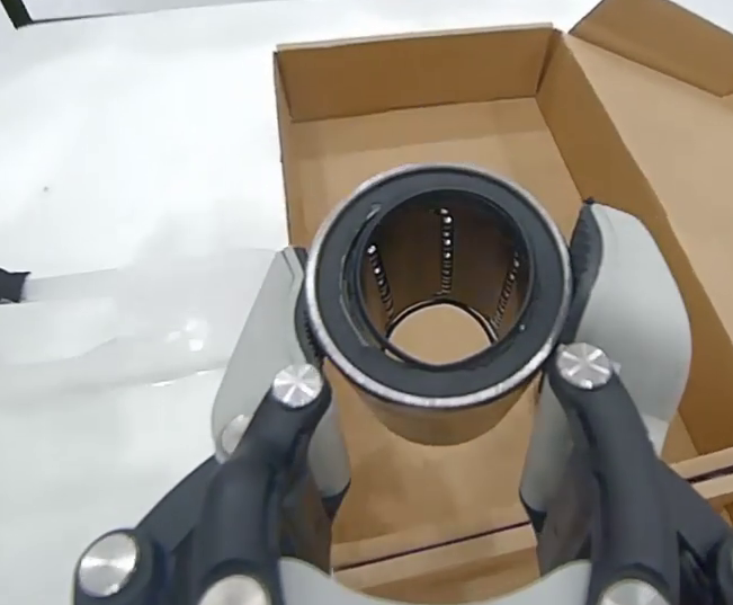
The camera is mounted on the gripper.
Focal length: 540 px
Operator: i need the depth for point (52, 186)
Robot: 0.413 m or so.
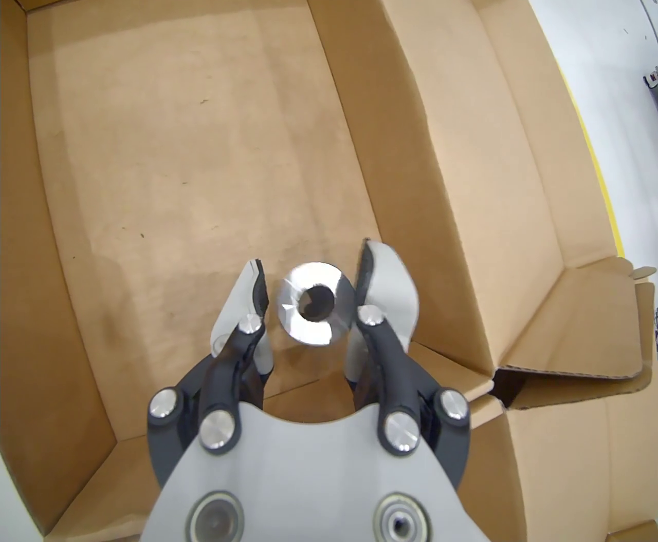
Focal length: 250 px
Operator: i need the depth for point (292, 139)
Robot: 0.170 m or so.
